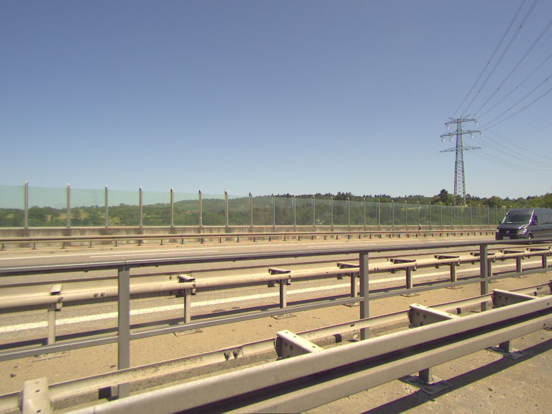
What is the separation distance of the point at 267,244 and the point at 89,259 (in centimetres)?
1033

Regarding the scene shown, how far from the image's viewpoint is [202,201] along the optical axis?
79.0 ft

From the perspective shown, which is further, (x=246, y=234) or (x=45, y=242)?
(x=246, y=234)

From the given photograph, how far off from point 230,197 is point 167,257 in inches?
483

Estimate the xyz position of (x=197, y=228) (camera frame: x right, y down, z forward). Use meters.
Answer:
(-5.50, 1.44, 23.75)

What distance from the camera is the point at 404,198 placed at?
35661 millimetres

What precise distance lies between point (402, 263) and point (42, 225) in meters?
20.3

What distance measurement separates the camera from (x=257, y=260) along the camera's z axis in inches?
479

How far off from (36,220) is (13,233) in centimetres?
125

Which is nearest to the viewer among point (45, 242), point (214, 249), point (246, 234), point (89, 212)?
point (214, 249)

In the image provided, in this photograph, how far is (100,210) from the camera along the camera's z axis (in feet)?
68.1

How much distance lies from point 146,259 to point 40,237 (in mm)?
9497

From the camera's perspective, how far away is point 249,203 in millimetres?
26066

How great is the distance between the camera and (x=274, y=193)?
27.2 meters

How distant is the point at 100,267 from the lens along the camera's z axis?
10115 millimetres

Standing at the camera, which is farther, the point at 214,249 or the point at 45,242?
the point at 45,242

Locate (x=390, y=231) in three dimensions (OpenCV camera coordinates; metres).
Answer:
(11.47, 2.37, 34.11)

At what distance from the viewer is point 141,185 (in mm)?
22073

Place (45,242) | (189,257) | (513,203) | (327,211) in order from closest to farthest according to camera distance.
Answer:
(189,257), (45,242), (327,211), (513,203)

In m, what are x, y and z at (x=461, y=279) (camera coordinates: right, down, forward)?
(4.04, 1.52, 7.39)

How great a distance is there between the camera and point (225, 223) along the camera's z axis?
24.9 meters

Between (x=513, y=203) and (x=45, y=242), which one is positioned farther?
(x=513, y=203)

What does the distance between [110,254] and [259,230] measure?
11884 mm
